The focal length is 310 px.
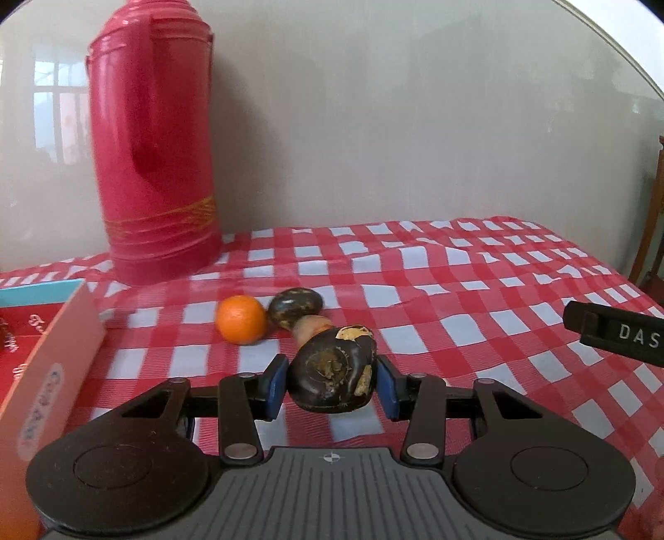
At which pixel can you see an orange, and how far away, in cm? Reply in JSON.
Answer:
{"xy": [241, 319], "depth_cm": 22.2}

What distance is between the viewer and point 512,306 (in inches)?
11.07

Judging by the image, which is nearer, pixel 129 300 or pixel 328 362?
pixel 328 362

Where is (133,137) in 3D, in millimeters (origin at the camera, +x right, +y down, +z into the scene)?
(-183, -138, 219)

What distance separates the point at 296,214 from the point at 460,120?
322 mm

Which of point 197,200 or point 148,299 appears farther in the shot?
point 197,200

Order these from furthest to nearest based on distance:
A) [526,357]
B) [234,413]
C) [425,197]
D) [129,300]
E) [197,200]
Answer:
[425,197], [197,200], [129,300], [526,357], [234,413]

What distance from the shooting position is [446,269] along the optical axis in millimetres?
336

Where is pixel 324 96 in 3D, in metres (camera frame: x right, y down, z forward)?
(-0.010, -0.275, 0.387)

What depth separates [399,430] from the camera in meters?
0.169

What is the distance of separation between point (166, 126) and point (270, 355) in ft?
0.779

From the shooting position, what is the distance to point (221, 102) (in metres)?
0.362

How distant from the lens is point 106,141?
22.6 cm

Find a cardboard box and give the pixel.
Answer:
(50, 374)

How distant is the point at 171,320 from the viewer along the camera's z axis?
25.7 centimetres

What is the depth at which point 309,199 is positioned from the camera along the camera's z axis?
460 mm

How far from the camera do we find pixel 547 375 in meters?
0.198

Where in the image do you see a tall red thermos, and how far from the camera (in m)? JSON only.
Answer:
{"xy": [154, 146], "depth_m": 0.237}

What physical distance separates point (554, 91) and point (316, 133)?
52.1 centimetres

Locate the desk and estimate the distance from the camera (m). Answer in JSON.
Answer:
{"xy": [477, 291], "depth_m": 0.300}

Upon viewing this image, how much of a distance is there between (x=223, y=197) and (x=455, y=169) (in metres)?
0.385
